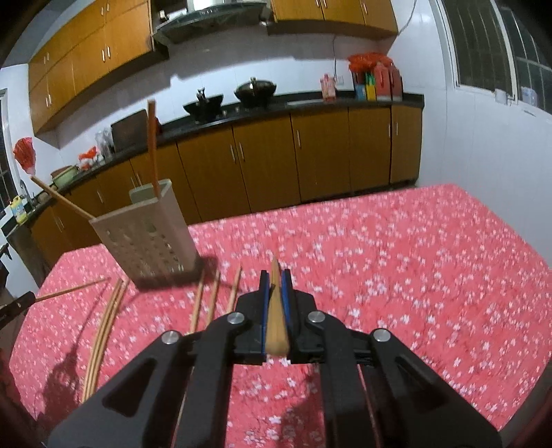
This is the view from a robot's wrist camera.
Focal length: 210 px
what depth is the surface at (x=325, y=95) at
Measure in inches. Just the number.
62.9

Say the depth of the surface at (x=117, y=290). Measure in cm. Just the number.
29.3

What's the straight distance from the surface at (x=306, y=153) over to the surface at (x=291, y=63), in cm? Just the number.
94.4

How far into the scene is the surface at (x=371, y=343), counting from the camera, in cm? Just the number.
6.1

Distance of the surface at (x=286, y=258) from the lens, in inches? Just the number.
12.5

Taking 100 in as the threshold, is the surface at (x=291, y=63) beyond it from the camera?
Nope

